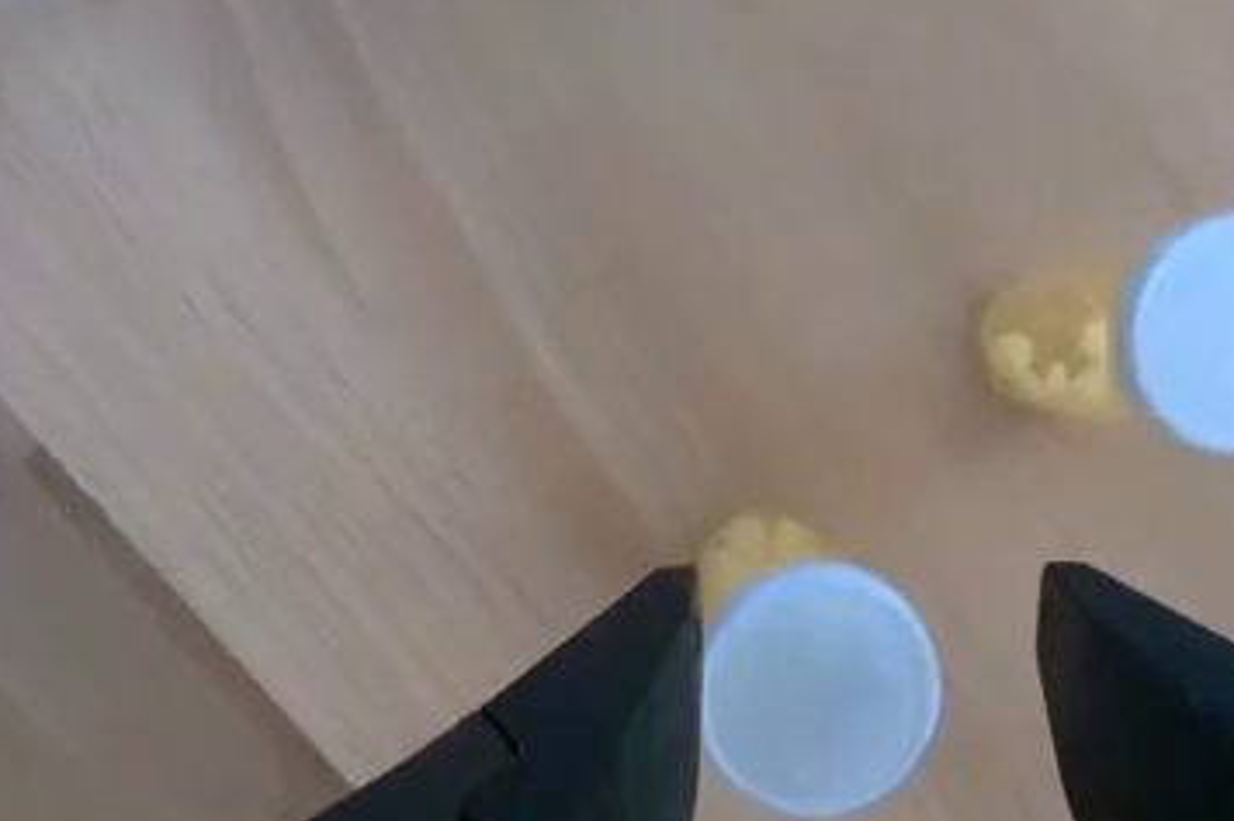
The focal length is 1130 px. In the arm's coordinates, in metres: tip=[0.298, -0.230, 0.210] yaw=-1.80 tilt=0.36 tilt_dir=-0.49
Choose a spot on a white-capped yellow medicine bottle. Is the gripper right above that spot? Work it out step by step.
White-capped yellow medicine bottle: at (812, 673)
Going straight down, the gripper lands at: (877, 593)
Offset right in the picture ≈ -0.006 m
Offset up in the picture ≈ -0.008 m
Picture right, in the arm's axes = (cos(yaw), sin(yaw)) = (cos(-1.80), sin(-1.80)) = (-0.227, -0.974)
Picture up, in the arm's axes = (-sin(yaw), cos(yaw)) = (0.974, -0.227)
Move = offset right × picture right + offset up × picture up = -0.006 × (-0.227, -0.974) + (-0.008) × (0.974, -0.227) = (-0.006, 0.008) m
Target = tip + move = (0.298, -0.230) + (-0.006, 0.008) = (0.292, -0.222) m
Distance to move = √((-0.006)² + 0.008²) = 0.010 m
Lined up (within 0.02 m)? 0.010 < 0.02, so yes
